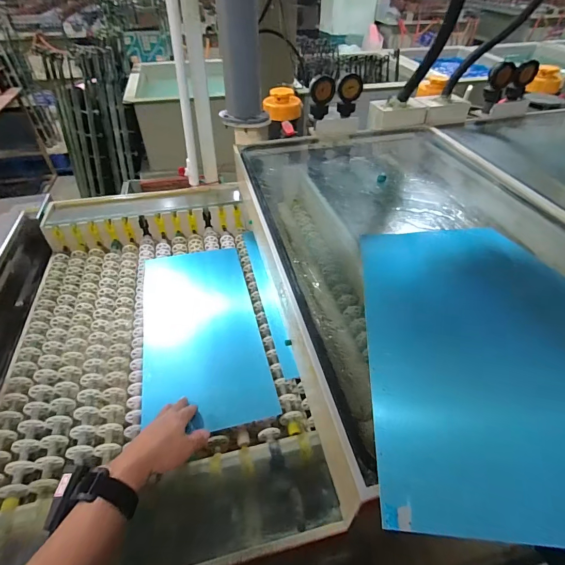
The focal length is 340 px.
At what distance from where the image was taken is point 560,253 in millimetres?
731

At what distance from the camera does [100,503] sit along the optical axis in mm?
382

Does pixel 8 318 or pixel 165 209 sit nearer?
pixel 8 318

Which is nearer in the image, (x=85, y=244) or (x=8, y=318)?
(x=8, y=318)

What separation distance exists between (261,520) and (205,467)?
109 millimetres

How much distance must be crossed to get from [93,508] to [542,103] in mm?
1830

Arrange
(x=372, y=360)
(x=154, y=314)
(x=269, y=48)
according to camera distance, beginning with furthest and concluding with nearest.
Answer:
(x=269, y=48)
(x=154, y=314)
(x=372, y=360)

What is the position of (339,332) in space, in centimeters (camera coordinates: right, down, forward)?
(11.3, 10.1, 69.0)

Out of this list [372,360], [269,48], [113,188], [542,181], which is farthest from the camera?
[113,188]

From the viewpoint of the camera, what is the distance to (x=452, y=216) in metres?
0.792

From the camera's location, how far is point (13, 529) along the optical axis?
448 millimetres

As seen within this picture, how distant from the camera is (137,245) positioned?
3.311ft

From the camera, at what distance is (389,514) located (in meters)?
0.283

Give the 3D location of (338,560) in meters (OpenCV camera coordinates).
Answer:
(0.097, 0.480, 0.595)

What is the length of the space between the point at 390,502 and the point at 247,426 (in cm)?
36.7

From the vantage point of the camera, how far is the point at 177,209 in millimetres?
1034

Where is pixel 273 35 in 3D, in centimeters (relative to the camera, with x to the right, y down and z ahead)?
(-5.0, -136.3, 189.9)

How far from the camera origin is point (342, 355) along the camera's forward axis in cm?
65.8

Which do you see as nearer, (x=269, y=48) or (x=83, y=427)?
(x=83, y=427)

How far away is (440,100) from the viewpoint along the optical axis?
3.845ft

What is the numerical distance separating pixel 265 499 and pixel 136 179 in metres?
2.359

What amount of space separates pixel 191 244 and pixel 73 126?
185.1cm

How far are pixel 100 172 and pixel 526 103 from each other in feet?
7.970
